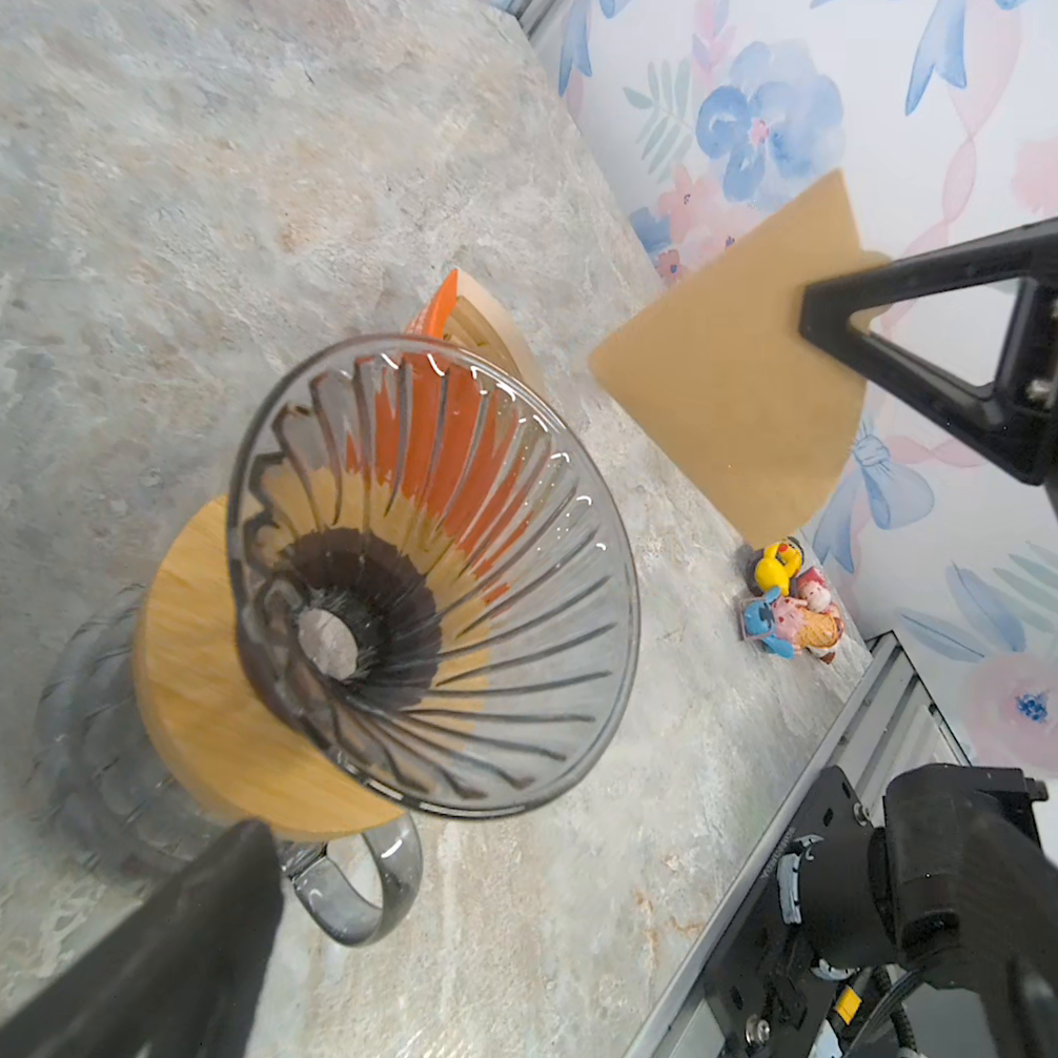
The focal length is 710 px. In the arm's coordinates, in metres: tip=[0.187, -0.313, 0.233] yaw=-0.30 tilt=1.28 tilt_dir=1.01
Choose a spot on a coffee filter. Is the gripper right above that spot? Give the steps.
Coffee filter: pixel (715, 393)
Going straight down, the gripper lands at: (143, 1010)
Error right in the picture ≈ 0.069 m
Error up in the picture ≈ 0.150 m
Picture right, in the arm's axes = (cos(yaw), sin(yaw)) = (cos(-0.30), sin(-0.30)) = (0.955, -0.296)
Picture up, in the arm's axes = (-sin(yaw), cos(yaw)) = (0.296, 0.955)
Move = error right × picture right + error up × picture up = 0.069 × (0.955, -0.296) + 0.150 × (0.296, 0.955) = (0.110, 0.123) m
New position = tip + move = (0.187, -0.313) + (0.110, 0.123) = (0.297, -0.190) m
Distance to move = √(0.110² + 0.123²) = 0.165 m
Lined up (within 0.02 m)? 0.165 ≥ 0.02, so no
